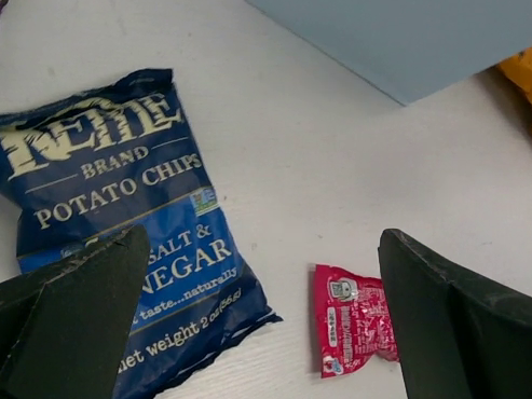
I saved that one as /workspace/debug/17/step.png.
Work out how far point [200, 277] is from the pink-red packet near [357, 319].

15.2 cm

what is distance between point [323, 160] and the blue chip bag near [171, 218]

17.1 cm

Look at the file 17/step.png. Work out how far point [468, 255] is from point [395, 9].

28.1 cm

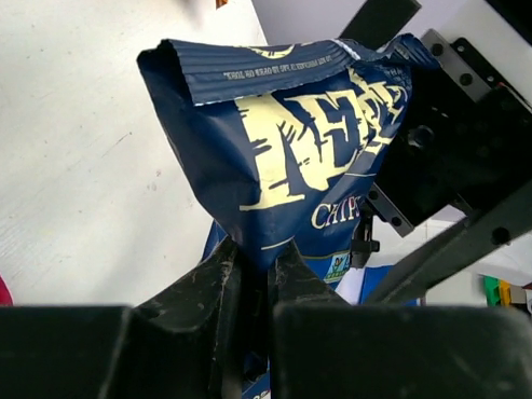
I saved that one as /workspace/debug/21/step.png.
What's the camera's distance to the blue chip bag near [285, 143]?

10.7 cm

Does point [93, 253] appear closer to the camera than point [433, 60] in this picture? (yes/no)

no

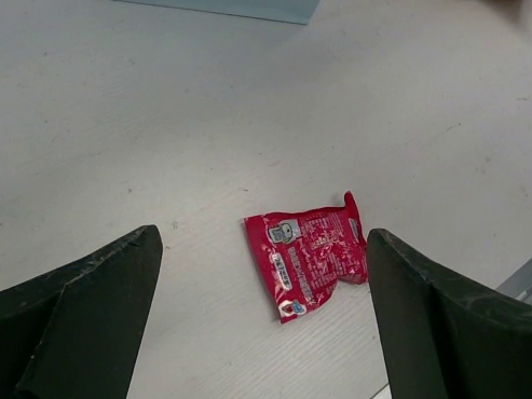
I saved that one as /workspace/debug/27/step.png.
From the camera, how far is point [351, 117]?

41.2 cm

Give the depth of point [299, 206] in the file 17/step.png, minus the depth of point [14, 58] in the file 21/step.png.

7.0 cm

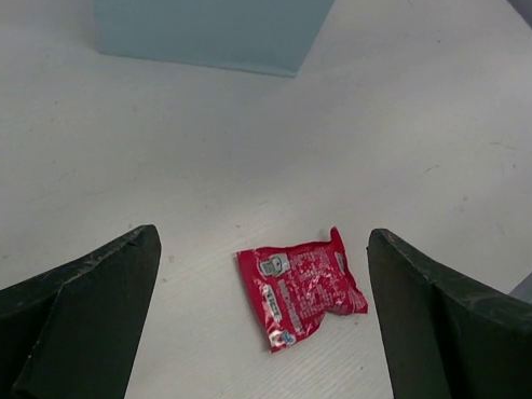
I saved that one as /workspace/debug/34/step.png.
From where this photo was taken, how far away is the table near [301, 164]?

43.4 cm

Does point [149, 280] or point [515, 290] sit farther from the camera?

point [515, 290]

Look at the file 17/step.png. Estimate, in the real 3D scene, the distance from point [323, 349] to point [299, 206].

11.8 cm

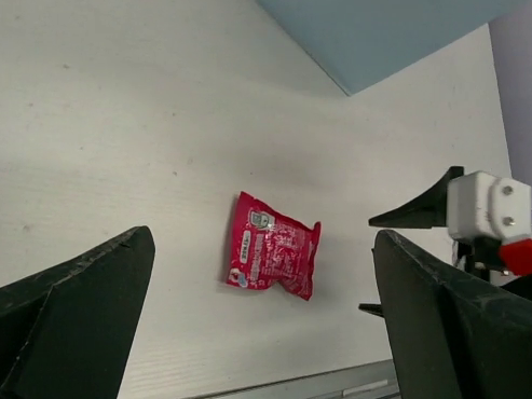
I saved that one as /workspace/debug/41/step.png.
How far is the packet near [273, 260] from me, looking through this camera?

40.3 cm

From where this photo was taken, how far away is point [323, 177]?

48.3 cm

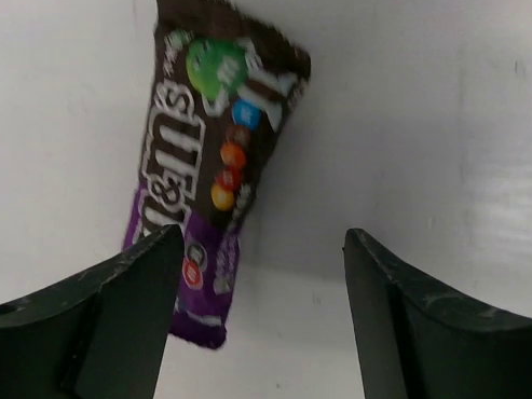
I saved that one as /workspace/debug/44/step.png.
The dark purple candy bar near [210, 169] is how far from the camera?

13.8 cm

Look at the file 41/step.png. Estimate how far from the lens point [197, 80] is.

40.7 cm

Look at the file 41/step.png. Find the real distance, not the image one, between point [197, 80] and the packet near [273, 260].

18.7 cm

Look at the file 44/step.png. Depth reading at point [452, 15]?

11.4 cm

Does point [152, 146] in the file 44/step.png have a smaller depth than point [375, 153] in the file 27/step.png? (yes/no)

yes

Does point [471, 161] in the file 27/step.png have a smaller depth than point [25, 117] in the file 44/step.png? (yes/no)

no

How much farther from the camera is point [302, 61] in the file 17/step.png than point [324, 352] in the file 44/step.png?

22.8 cm

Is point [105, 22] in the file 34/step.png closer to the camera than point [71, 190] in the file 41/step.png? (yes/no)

no

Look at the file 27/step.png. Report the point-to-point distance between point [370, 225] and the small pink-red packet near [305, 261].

7.9 cm

